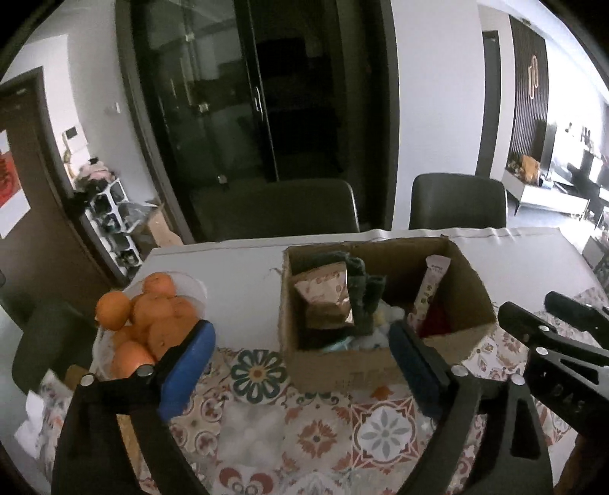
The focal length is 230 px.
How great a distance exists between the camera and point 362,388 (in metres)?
0.285

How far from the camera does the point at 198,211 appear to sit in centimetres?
164.6

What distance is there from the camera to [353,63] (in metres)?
1.003

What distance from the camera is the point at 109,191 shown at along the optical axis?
3.823 feet

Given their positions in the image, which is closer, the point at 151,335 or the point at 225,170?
the point at 151,335

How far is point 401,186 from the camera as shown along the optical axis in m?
1.326

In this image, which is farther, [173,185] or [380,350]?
[173,185]

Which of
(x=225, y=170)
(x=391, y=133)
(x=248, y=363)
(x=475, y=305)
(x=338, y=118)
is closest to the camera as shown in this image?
(x=475, y=305)

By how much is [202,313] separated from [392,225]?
142.9cm

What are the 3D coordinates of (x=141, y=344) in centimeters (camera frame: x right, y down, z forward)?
(-23.5, 12.5, 26.8)

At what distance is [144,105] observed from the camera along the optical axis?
3.289ft

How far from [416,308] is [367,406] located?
15.5cm

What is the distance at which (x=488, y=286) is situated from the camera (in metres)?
0.384

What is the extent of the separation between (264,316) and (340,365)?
0.227 metres

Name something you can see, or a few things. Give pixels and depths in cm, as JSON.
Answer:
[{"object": "open cardboard box", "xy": [343, 366], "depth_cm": 21.6}, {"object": "pink snack stick", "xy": [430, 286], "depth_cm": 28.3}, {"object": "brown biscuit packet", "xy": [324, 301], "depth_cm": 25.5}, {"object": "dark green cloth", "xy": [362, 289], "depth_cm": 27.9}]

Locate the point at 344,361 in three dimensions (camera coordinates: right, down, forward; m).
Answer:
(0.041, 0.098, 0.207)

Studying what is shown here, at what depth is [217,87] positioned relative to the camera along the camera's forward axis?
103.5 cm

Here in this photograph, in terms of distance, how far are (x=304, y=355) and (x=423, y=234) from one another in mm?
474
